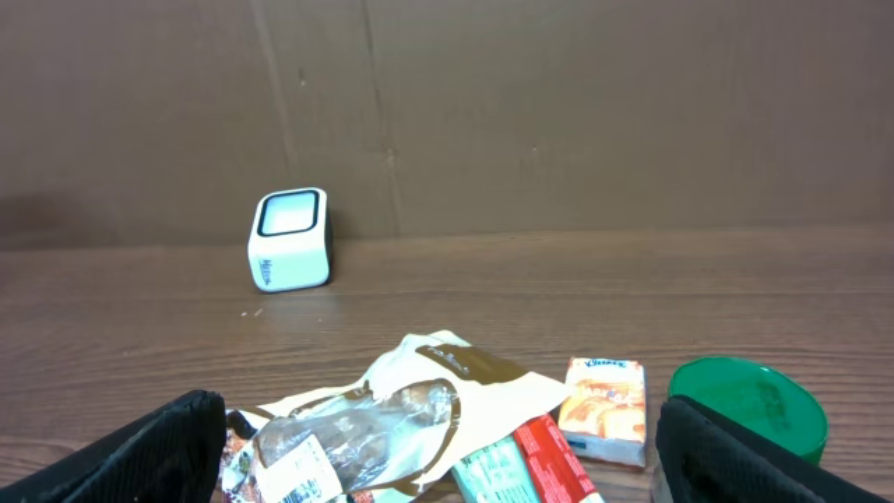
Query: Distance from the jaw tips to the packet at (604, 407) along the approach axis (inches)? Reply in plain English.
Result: 6 inches from the fingertips.
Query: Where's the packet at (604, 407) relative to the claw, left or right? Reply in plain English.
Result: Right, judging by the image.
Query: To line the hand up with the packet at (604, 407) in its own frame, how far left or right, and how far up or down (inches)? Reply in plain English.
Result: You'd move 4 inches to the right and 6 inches down.
